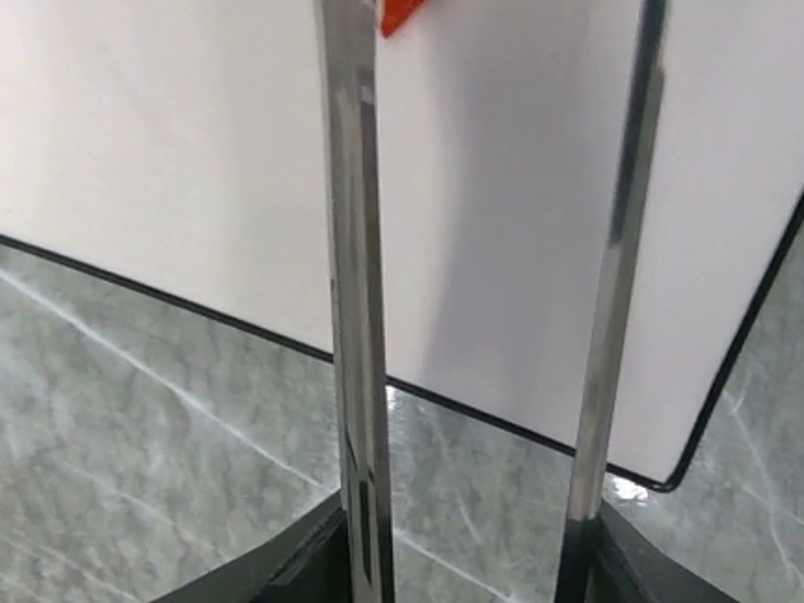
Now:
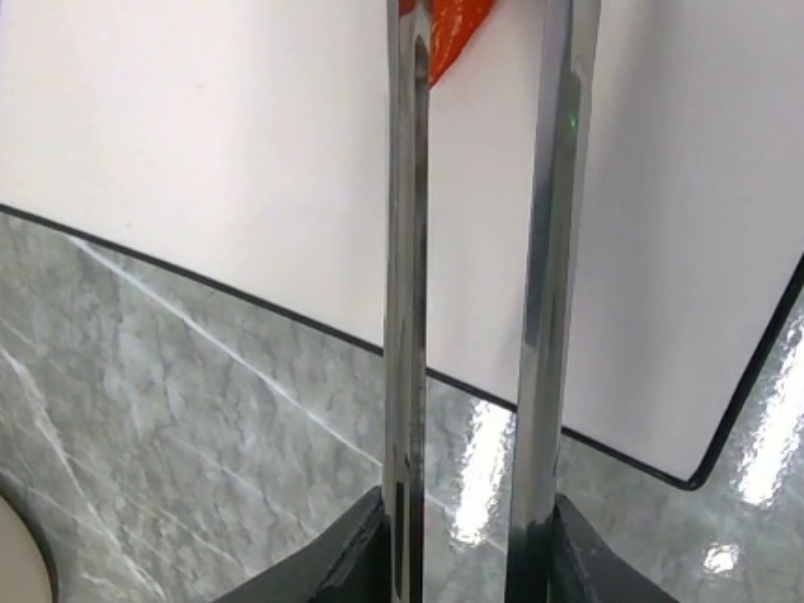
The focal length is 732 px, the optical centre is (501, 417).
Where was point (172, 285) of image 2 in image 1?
[59, 285]
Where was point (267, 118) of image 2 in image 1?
[187, 88]
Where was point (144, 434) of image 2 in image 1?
[22, 460]
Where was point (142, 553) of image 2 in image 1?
[18, 600]
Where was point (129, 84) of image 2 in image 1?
[8, 40]
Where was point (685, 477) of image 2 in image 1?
[662, 478]
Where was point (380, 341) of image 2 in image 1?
[322, 344]
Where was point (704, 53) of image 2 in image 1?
[680, 36]
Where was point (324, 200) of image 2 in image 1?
[257, 184]
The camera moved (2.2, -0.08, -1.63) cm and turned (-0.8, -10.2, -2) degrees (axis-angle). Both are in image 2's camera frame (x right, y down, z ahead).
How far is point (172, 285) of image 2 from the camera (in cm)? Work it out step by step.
In image 1: (59, 285)
Lens distortion: small
Corrected for the turn = (59, 285) rotated by (0.8, 10.2, 2) degrees = (225, 274)
Disparity in x = 225 − 172 = 53 px
Pixels from centre = 225 − 501 = -276 px
Depth = (focal length × move right − pixels from centre × move ahead) ÷ disparity = (732 × 2.2 − (-276) × (-1.63)) ÷ 53 = (1610.4 − 449.88) ÷ 53 = 1160.52 ÷ 53 = 21.9 cm
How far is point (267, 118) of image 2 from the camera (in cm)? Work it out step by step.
In image 1: (187, 88)
Lens distortion: small
Corrected for the turn = (187, 88) rotated by (0.8, 10.2, 2) degrees = (341, 86)
Disparity in x = 341 − 267 = 74 px
Pixels from centre = 341 − 501 = -160 px
Depth = (focal length × move right − pixels from centre × move ahead) ÷ disparity = (732 × 2.2 − (-160) × (-1.63)) ÷ 74 = (1610.4 − 260.8) ÷ 74 = 1349.6 ÷ 74 = 18.2 cm
